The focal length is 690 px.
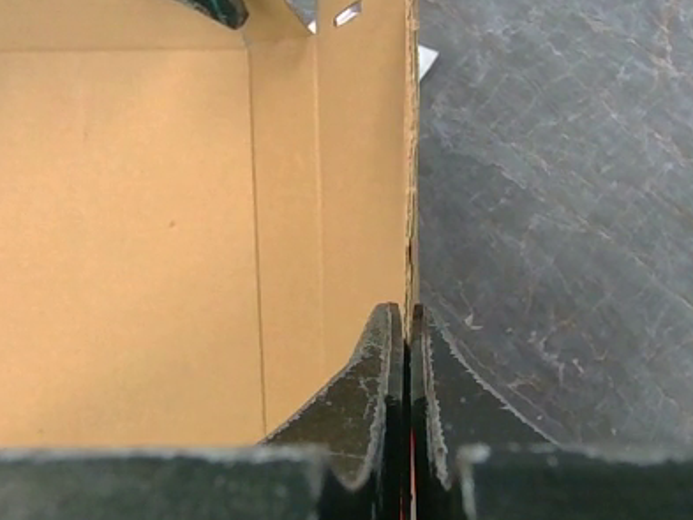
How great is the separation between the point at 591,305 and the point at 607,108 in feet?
0.504

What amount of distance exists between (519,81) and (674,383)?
0.243 meters

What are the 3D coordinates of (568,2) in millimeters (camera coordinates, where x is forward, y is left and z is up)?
(526, -177, 205)

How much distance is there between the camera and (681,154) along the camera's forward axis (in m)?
0.465

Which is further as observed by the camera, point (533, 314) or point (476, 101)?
point (476, 101)

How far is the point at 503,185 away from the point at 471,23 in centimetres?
14.6

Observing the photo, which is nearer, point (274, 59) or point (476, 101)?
point (274, 59)

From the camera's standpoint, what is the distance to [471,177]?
485mm

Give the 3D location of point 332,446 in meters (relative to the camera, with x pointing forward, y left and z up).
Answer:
(0.080, 0.001, -0.021)

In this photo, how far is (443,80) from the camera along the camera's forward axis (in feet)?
1.698

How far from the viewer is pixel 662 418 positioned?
407 millimetres

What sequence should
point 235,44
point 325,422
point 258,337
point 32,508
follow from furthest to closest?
point 258,337 → point 235,44 → point 325,422 → point 32,508

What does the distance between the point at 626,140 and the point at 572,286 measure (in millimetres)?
120

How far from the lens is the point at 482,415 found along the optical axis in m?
0.088

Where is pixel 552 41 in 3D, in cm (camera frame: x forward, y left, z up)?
(51.5, -16.0, 16.9)

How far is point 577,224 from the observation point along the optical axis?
1.507ft

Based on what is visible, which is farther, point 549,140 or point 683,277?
point 549,140

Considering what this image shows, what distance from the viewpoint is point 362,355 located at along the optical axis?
11.4 centimetres

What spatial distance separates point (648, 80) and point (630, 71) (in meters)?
0.015

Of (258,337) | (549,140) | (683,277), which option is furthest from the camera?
(549,140)

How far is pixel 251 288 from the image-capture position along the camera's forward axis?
37.7 cm

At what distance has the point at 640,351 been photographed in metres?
0.423

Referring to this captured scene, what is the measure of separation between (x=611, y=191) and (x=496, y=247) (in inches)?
3.59
